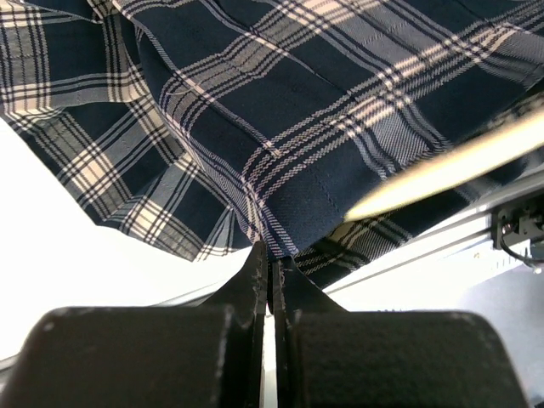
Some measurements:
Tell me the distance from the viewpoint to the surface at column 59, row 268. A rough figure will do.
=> 32cm.
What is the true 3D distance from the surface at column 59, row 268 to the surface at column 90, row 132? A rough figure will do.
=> 15cm.
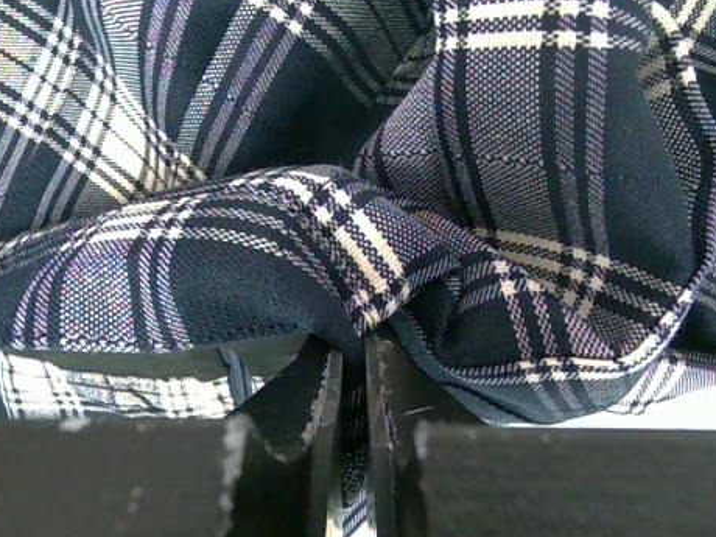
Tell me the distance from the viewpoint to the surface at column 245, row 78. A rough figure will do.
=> 17cm.
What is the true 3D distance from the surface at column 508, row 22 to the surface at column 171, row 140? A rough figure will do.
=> 10cm.
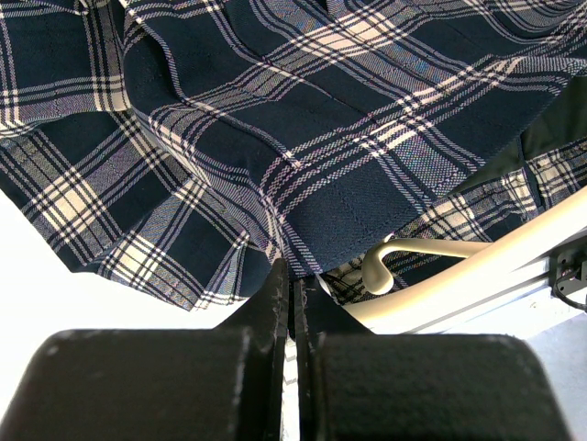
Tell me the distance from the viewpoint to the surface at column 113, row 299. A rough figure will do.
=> 29cm.
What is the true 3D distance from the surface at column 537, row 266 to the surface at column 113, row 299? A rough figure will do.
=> 47cm.
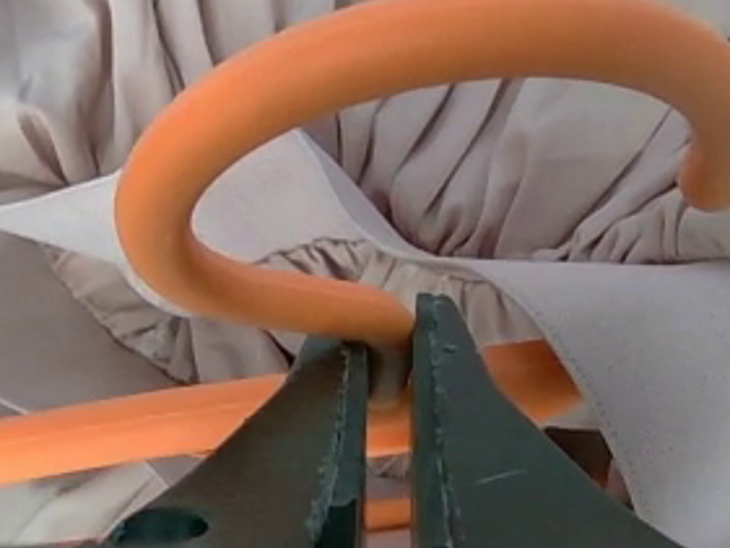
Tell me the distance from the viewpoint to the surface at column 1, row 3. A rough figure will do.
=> 26cm.
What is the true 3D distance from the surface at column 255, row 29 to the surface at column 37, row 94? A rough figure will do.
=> 5cm.
